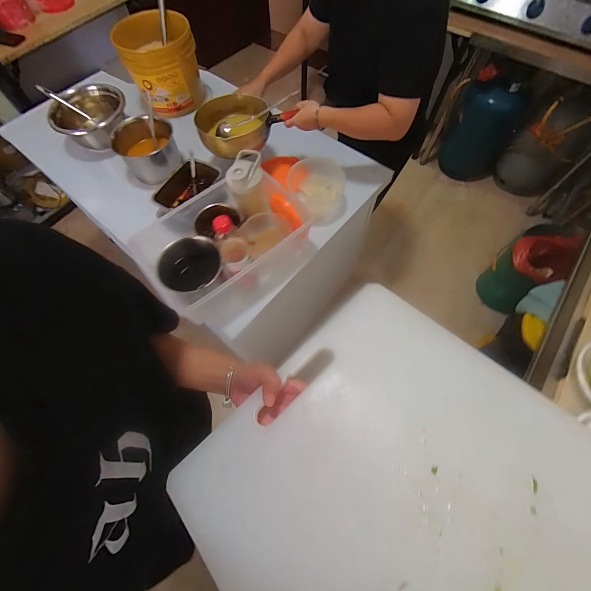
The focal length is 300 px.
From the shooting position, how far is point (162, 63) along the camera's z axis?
0.854m

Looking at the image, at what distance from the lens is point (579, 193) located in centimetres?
152.1

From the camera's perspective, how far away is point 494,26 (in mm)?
1237

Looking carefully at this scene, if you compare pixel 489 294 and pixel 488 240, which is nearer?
pixel 489 294

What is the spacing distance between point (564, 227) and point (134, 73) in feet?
5.728

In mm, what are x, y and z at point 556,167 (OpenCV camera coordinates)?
(1336, -655, 1513)

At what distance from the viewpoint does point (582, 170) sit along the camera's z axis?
57.29 inches

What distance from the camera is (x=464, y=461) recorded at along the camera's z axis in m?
0.286

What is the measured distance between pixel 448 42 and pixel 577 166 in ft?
2.843

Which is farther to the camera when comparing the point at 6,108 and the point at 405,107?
the point at 6,108

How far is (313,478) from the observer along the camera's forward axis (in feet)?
1.034

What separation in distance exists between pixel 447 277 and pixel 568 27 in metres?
1.159

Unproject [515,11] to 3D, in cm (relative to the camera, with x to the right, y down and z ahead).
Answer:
(89.4, -115.0, 120.1)

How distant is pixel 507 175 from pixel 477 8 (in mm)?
811

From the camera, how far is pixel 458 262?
1.807m

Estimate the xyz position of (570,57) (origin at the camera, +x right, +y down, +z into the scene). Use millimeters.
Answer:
(1090, -942, 1171)

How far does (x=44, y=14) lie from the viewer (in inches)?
55.13

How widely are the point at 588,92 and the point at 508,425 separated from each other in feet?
5.411

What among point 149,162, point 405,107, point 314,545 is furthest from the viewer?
point 149,162

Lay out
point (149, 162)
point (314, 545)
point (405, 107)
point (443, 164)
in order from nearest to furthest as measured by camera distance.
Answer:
point (314, 545), point (405, 107), point (149, 162), point (443, 164)

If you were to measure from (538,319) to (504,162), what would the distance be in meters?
1.163

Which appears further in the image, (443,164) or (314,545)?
(443,164)

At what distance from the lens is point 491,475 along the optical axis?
278 millimetres
